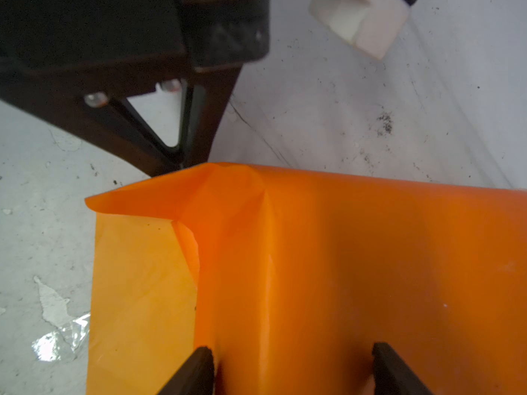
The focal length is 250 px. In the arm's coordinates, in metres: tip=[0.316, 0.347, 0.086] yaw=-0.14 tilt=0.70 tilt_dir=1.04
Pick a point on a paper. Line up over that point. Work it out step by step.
Paper: pixel (420, 268)
Where the gripper would land: (285, 358)
Gap right in the image ≈ 0.055 m
Gap up in the image ≈ 0.031 m
Image right, in the arm's axes = (cos(yaw), sin(yaw)) = (cos(-0.14), sin(-0.14)) = (0.990, -0.140)
Image up, in the arm's axes = (-sin(yaw), cos(yaw)) = (0.140, 0.990)
Move = gap right × image right + gap up × image up = 0.055 × (0.990, -0.140) + 0.031 × (0.140, 0.990) = (0.059, 0.023) m
New position = tip + move = (0.316, 0.347) + (0.059, 0.023) = (0.375, 0.370) m
Length of the move = √(0.059² + 0.023²) = 0.063 m
Lined up already (within 0.02 m)? 0.063 ≥ 0.02, so no
